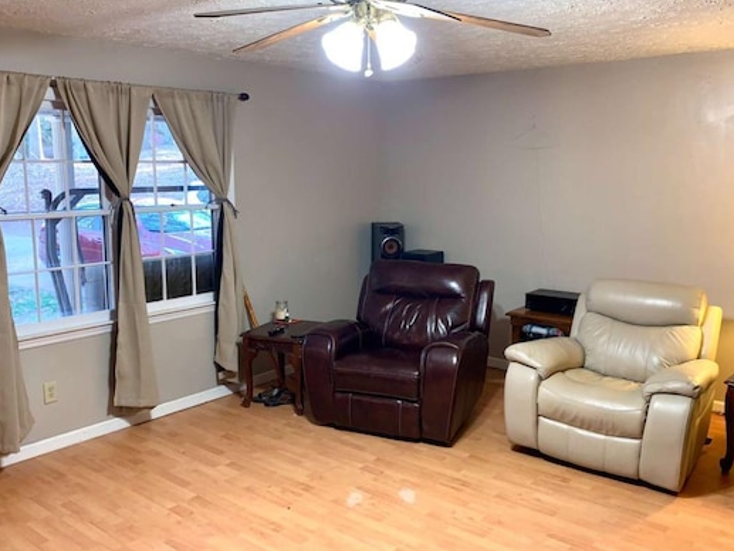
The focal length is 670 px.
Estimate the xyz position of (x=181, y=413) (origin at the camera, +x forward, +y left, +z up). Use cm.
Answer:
(433, 119, -89)

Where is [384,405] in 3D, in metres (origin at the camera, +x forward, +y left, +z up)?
(3.81, -0.10, -0.74)

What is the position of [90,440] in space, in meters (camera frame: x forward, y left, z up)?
(3.88, 1.58, -0.95)

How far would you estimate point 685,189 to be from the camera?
423cm

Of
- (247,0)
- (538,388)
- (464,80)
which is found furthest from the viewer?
(464,80)

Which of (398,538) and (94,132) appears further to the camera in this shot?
(94,132)

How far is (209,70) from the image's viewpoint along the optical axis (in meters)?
4.33

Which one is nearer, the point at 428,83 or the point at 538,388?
the point at 538,388

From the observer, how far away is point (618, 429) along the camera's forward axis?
127 inches

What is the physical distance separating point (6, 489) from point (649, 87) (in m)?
4.34

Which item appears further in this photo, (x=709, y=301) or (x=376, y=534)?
(x=709, y=301)

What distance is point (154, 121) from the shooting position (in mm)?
4173

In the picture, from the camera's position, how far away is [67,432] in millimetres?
3822

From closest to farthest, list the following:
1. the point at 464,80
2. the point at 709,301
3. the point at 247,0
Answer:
the point at 247,0 → the point at 709,301 → the point at 464,80

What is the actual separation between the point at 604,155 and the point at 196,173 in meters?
2.73

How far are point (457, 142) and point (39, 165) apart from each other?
2990 mm

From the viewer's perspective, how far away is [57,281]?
381cm

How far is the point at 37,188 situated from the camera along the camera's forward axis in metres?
3.67

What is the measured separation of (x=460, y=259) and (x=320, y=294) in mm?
1164

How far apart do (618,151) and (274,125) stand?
2.38 metres

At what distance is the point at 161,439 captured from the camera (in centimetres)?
391

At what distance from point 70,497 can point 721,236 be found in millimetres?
3935

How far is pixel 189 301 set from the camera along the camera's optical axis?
14.6 ft
